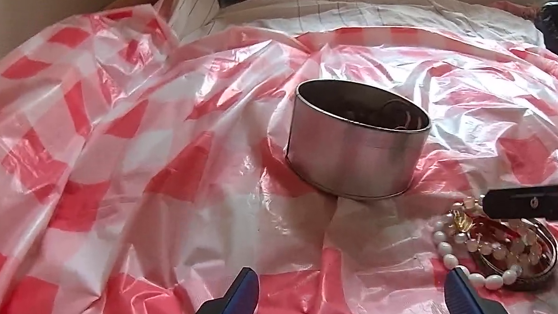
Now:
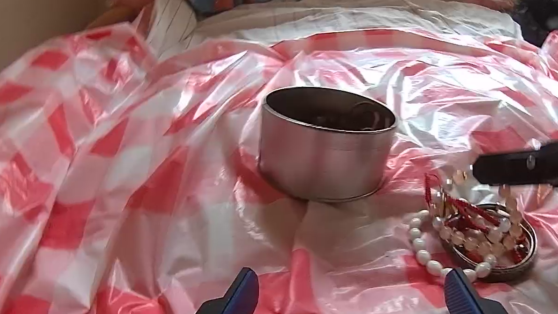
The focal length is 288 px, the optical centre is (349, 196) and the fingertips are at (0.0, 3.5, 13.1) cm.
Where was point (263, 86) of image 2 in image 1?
[290, 76]
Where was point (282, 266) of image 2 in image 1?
[310, 263]
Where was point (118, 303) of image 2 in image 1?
[131, 291]
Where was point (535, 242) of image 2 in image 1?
[557, 253]
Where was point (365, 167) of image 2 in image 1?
[396, 166]
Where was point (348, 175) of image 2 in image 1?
[378, 173]
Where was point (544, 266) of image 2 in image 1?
out of view
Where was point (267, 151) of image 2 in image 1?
[296, 143]
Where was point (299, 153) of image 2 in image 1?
[329, 146]
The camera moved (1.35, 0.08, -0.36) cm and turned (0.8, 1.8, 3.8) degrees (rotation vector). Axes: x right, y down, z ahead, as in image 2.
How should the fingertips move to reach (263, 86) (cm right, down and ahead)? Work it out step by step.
Match in image 1: (290, 76)
Lens distortion: too large to triangulate
Estimated depth ~ 28.2 cm
Right of the camera ~ -9.2 cm
Down from the camera ~ -11.8 cm
From the fingertips = (right, down, depth) - fingertips = (-9.2, -11.8, 28.2) - (0.0, 3.5, 13.1) = (-9.2, -15.3, 15.1) cm
Would the fingertips close on that exact spot? no
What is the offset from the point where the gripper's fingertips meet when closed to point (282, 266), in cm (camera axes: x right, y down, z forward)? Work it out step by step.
Match in image 1: (310, 263)
Lens distortion: too large to triangulate
Estimated depth ~ 15.0 cm
Right of the camera ~ -3.7 cm
Down from the camera ~ 3.7 cm
From the fingertips = (right, down, depth) - fingertips = (-3.7, 3.7, 15.0) - (0.0, 3.5, 13.1) = (-3.7, 0.2, 1.9) cm
Would the fingertips close on that exact spot? no
